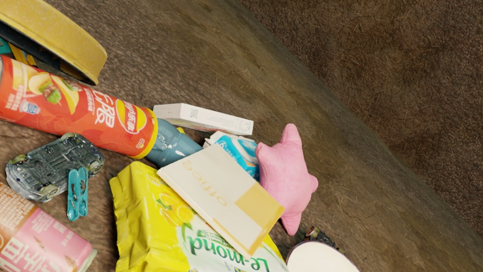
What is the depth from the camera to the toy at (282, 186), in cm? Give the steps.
Edge pixels: (259, 142), (295, 234)
True size across the line of sight ≈ 16.4 cm
Size in the image = √((295 - 259)² + (234 - 142)²) = 99 px
Focal length ≈ 500 px
Depth = focal length × true size / size in the image = 500 × 16.4 / 99 = 82.8 cm
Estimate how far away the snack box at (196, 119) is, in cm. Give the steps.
Edge pixels: (152, 108), (252, 130)
True size across the line of sight ≈ 17.5 cm
Size in the image = √((252 - 152)² + (130 - 108)²) = 102 px
Depth = focal length × true size / size in the image = 500 × 17.5 / 102 = 85.8 cm
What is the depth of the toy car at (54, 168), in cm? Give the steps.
Edge pixels: (12, 189), (93, 144)
True size across the line of sight ≈ 10.0 cm
Size in the image = √((93 - 12)² + (189 - 144)²) = 93 px
Depth = focal length × true size / size in the image = 500 × 10.0 / 93 = 53.8 cm
